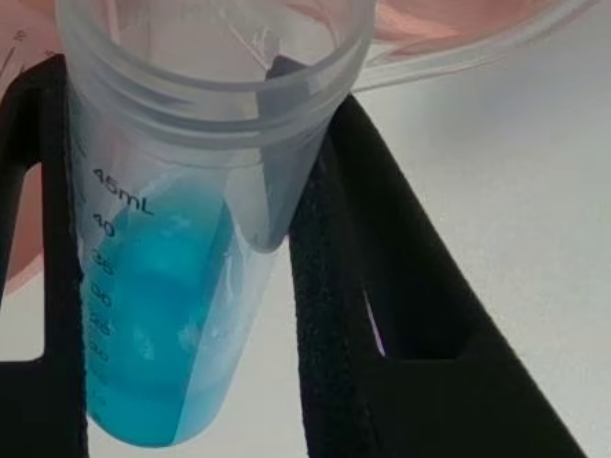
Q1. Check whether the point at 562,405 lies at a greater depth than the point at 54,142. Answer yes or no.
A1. yes

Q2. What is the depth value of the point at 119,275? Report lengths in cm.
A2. Roughly 11.8 cm.

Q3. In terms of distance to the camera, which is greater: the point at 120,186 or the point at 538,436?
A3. The more distant is the point at 120,186.

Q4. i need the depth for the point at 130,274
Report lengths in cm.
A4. I'd estimate 11.7 cm.

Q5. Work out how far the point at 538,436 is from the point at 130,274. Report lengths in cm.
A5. About 5.7 cm.

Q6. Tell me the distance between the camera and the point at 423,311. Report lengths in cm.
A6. 9.2 cm.

